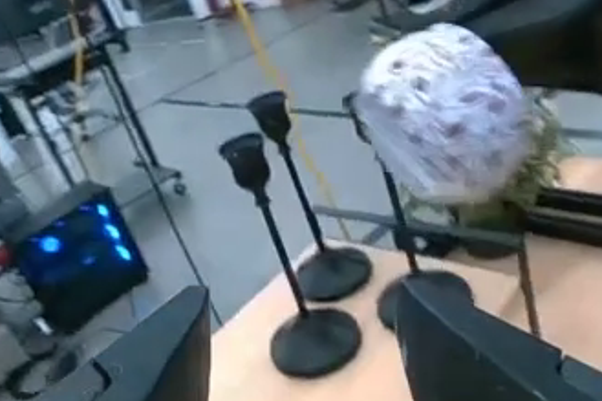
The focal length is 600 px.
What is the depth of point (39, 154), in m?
3.291
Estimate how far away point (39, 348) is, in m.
2.400
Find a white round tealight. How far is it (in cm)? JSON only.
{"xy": [441, 103], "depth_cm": 19.0}
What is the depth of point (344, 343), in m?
0.419
